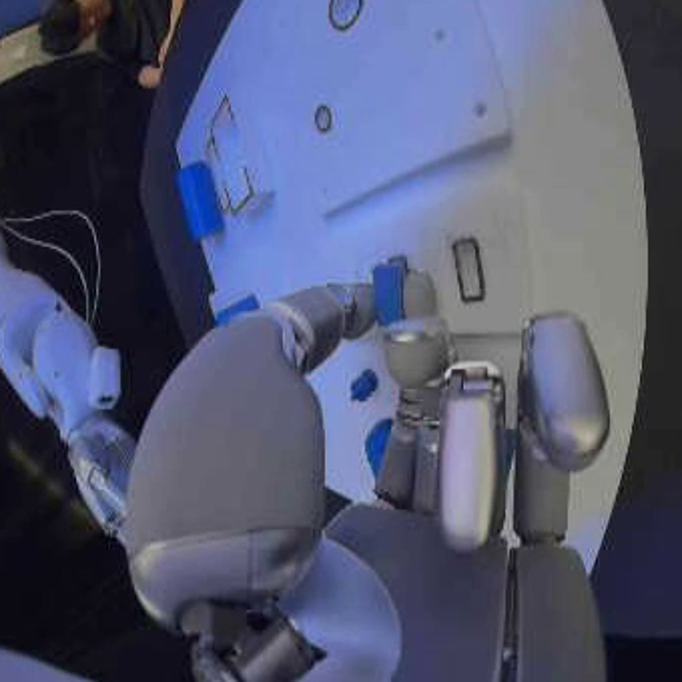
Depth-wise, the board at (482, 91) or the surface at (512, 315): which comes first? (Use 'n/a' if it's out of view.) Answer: board at (482, 91)
